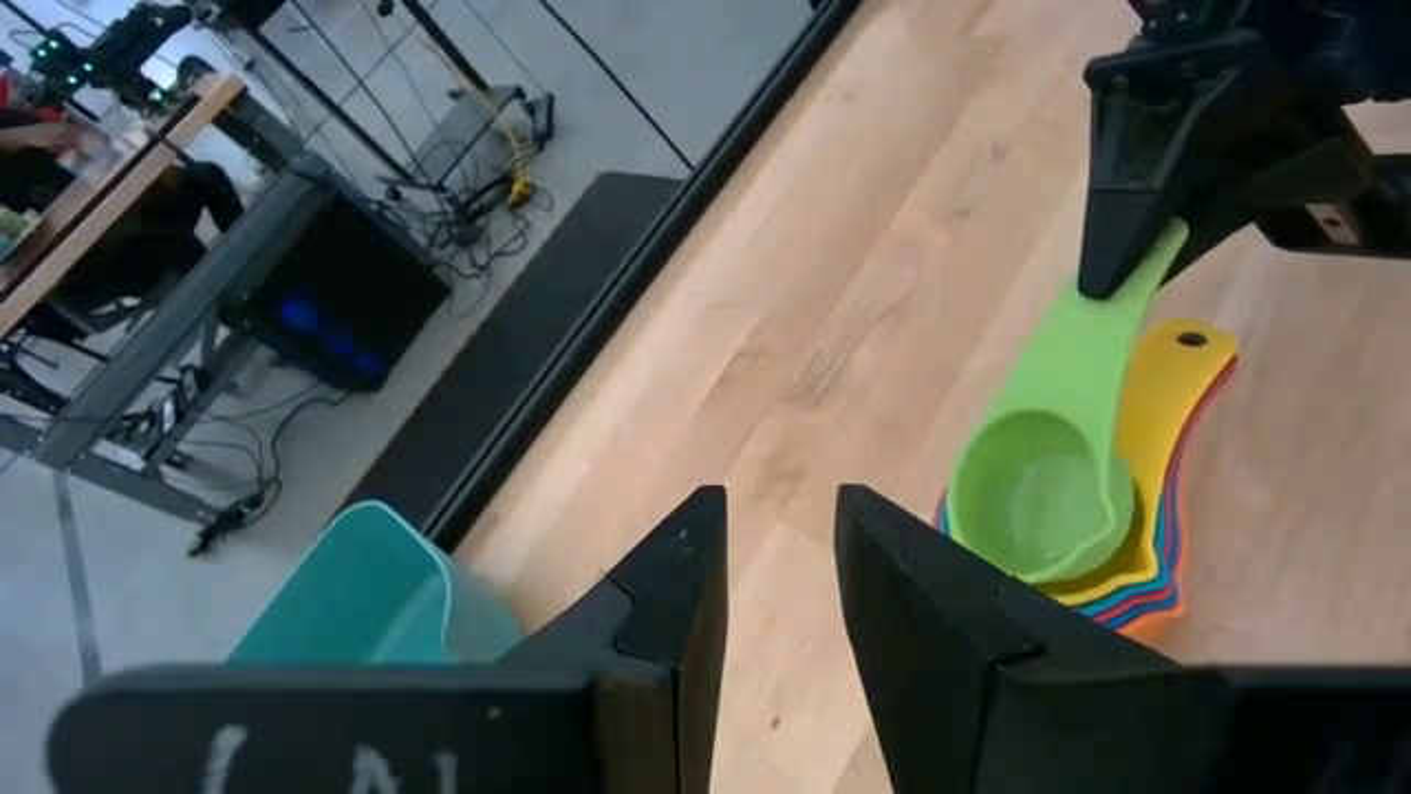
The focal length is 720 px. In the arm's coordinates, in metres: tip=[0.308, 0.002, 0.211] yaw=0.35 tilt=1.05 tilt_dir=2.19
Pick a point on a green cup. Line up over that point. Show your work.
Green cup: pixel (1037, 477)
Going straight down, the gripper lands at: (990, 771)
Gap right in the image: about 0.045 m
Gap up in the image: about 0.086 m
Image right, in the arm's axes = (cos(yaw), sin(yaw)) = (cos(0.35), sin(0.35)) = (0.939, 0.343)
Image up, in the arm's axes = (-sin(yaw), cos(yaw)) = (-0.343, 0.939)
Move = gap right * image right + gap up * image up = 0.045 * (0.939, 0.343) + 0.086 * (-0.343, 0.939) = (0.013, 0.096) m
New position = tip + move = (0.308, 0.002) + (0.013, 0.096) = (0.321, 0.098) m
Distance to move = sqrt(0.013^2 + 0.096^2) = 0.097 m
Already lined up (within 0.02 m)? 0.097 >= 0.02, so no
